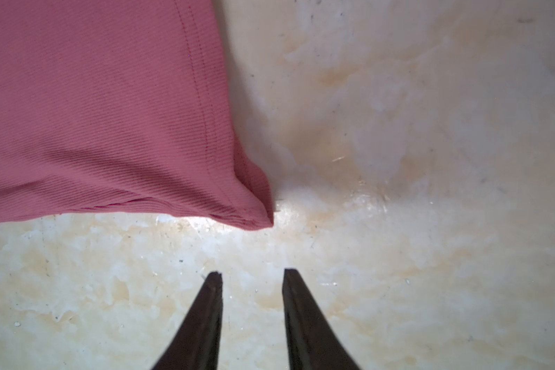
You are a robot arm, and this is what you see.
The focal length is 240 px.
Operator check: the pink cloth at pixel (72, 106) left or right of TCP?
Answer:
Left
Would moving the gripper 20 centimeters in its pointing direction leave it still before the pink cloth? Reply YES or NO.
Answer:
NO
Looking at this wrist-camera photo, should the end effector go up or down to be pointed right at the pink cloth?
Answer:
Up
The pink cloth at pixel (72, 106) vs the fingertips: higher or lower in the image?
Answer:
Higher
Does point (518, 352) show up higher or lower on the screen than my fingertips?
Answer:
Lower
